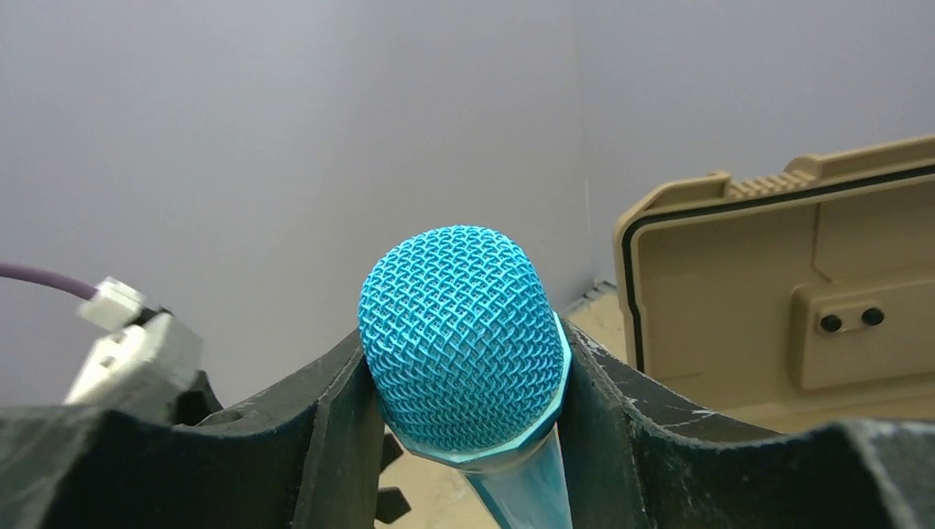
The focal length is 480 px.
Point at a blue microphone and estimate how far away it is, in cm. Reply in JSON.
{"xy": [462, 335], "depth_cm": 9.3}
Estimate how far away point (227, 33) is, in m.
0.503
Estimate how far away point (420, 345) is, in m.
0.094
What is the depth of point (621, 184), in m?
0.799
